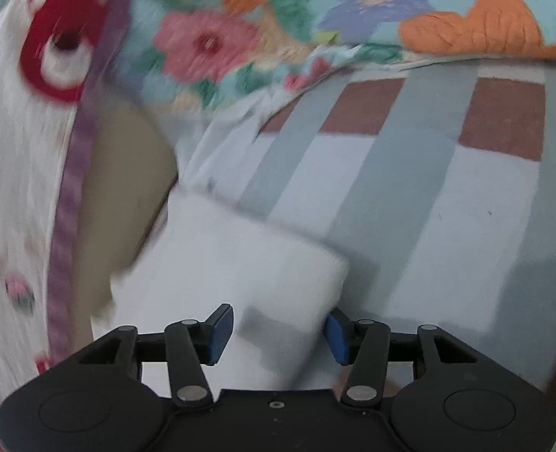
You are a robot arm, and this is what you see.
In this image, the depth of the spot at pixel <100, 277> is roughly 454 mm.
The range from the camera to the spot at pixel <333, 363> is 130 mm.
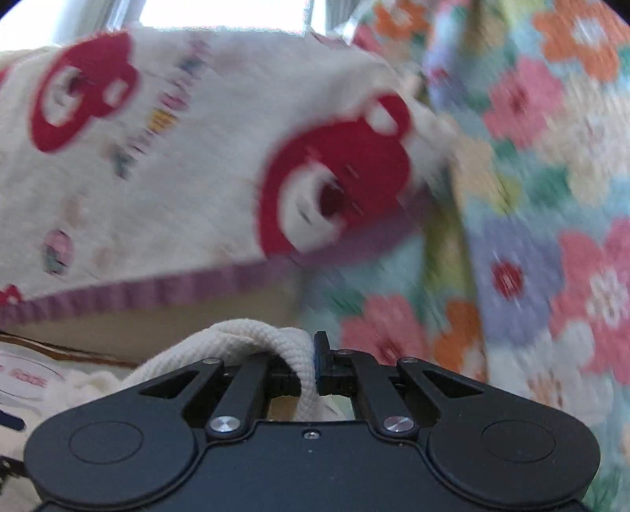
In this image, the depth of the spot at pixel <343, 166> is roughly 335 mm.
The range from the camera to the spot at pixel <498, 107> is 312 mm.
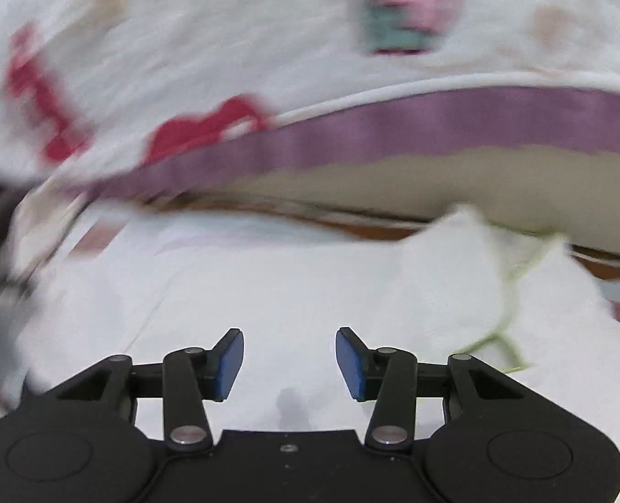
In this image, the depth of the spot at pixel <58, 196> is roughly 437 mm.
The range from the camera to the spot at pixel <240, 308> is 255 mm.
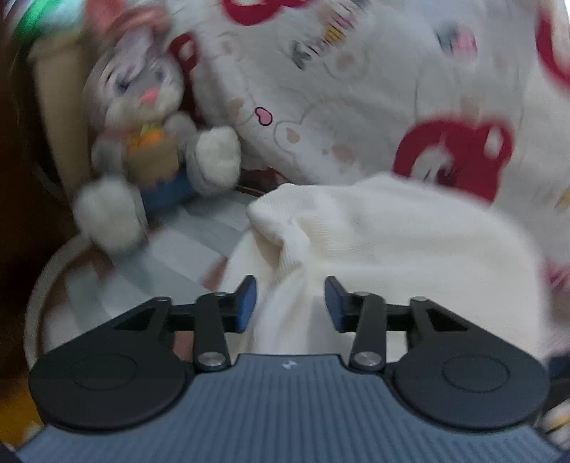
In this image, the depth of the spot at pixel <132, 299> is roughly 351 mm.
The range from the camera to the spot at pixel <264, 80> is 468 mm.
